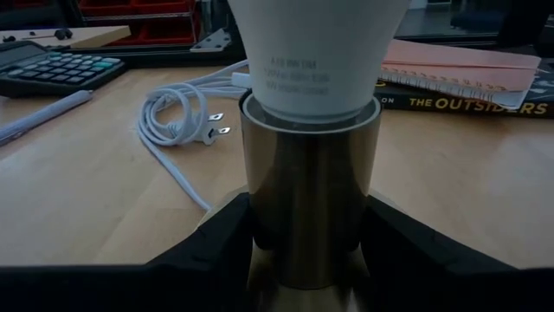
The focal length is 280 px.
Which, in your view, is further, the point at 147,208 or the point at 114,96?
the point at 114,96

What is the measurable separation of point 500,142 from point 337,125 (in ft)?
0.631

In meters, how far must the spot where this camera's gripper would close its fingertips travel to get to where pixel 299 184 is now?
0.038

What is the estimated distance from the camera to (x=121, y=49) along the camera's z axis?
17.00 inches

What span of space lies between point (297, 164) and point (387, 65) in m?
0.246

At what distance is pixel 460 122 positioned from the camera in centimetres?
22.5

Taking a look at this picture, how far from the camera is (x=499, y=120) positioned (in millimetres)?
225

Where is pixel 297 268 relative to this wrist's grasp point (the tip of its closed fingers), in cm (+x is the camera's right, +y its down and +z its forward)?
(-0.4, 1.6, -2.0)

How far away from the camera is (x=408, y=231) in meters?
0.074

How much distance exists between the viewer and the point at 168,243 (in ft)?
0.446

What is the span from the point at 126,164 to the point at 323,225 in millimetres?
168

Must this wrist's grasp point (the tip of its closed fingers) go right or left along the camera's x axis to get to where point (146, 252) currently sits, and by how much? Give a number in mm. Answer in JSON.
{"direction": "left", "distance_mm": 73}

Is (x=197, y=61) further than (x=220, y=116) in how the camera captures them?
Yes

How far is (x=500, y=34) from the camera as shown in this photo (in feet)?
1.172

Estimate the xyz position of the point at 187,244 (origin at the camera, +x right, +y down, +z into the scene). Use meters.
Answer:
(-0.022, 0.021, 0.067)

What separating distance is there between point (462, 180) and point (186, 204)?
16.2 cm

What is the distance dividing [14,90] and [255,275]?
1.235 ft

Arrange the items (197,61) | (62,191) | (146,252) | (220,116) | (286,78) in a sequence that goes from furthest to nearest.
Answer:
(197,61)
(220,116)
(62,191)
(146,252)
(286,78)

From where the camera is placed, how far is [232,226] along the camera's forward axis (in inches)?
3.01

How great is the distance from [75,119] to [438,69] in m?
0.344

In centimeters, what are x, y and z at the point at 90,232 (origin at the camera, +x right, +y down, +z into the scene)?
(-9.8, 3.8, 14.4)

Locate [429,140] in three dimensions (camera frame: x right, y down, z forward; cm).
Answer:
(11.0, -1.3, 20.4)

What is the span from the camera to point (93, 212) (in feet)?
0.515

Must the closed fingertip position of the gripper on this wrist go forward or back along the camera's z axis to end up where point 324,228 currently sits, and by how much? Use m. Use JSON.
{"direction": "back", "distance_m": 0.028}

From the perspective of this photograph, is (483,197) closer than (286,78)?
No

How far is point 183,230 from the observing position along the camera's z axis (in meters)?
0.143

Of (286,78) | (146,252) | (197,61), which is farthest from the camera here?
(197,61)
